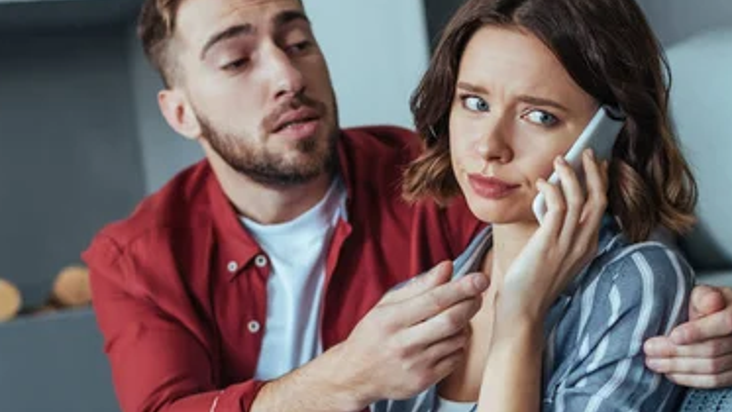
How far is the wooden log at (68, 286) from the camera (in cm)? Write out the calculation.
Edge pixels: (71, 265), (71, 308)
Actual span ≈ 9.8 cm
Span in the image = 308 − 265 = 43 px
Focal length ≈ 1210 px
Depth = focal length × actual span / span in the image = 1210 × 9.8 / 43 = 275.8 cm
